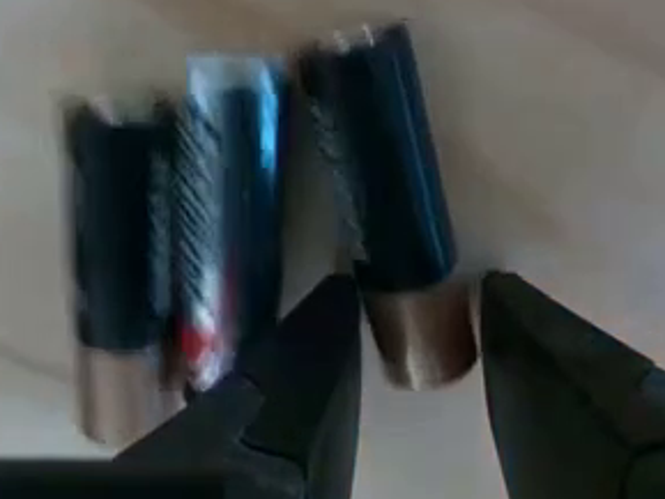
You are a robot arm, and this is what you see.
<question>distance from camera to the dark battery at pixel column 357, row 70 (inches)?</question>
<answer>3.6</answer>
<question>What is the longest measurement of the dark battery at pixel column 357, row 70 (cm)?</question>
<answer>5.2</answer>
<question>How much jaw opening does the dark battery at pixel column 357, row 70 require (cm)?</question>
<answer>1.4</answer>
